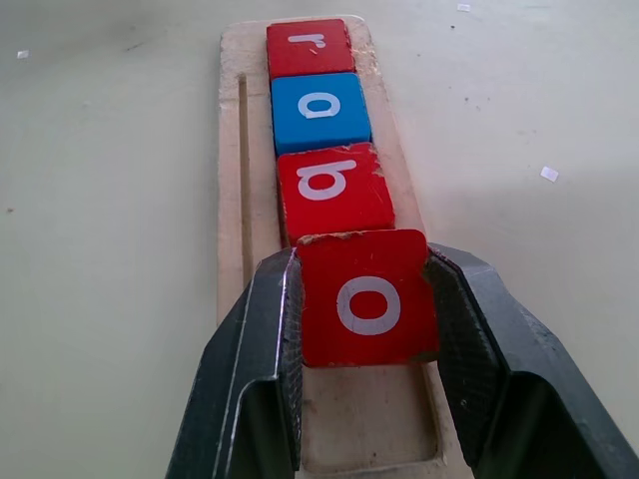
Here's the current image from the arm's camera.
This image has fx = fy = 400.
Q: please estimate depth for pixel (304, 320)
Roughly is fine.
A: 9 centimetres
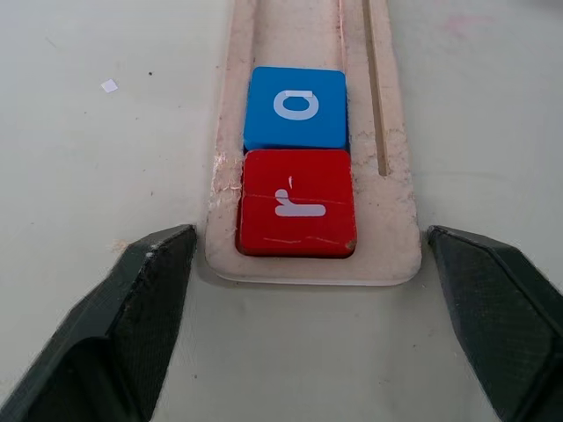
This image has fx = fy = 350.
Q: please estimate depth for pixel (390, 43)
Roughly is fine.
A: 13 centimetres
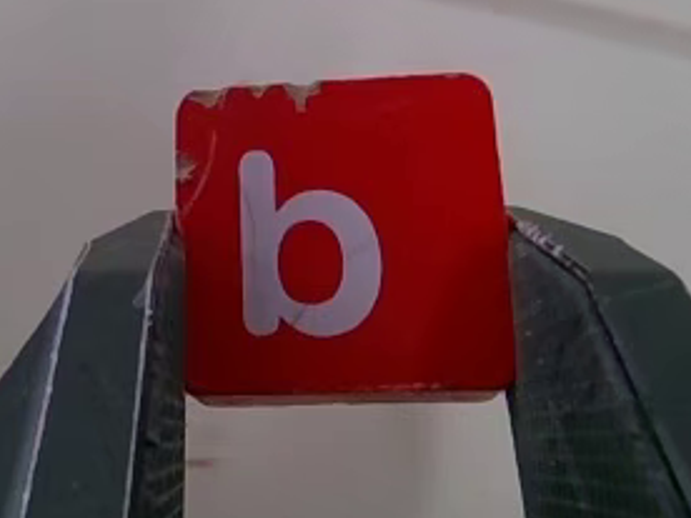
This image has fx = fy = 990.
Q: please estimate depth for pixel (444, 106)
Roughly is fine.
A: 10 centimetres
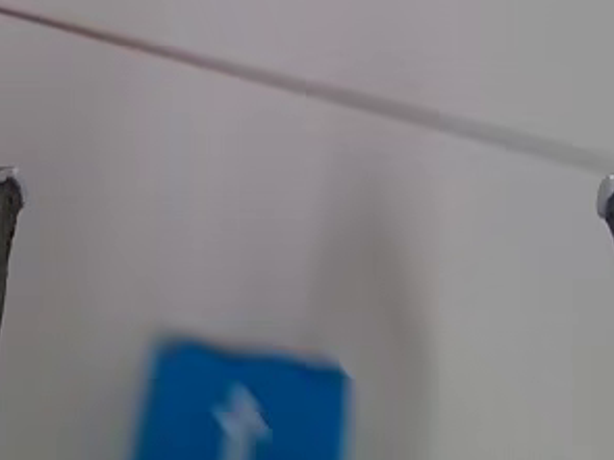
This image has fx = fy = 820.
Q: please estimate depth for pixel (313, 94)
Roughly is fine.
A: 16 centimetres
